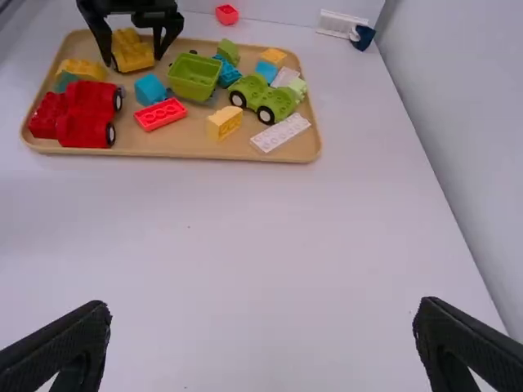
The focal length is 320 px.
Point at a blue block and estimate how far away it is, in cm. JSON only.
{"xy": [149, 90], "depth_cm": 43.2}
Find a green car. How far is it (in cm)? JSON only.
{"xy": [273, 105], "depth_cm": 45.5}
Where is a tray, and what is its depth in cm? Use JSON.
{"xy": [182, 139], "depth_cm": 42.6}
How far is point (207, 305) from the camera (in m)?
0.311
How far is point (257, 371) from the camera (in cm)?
28.5
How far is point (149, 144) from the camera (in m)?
0.412
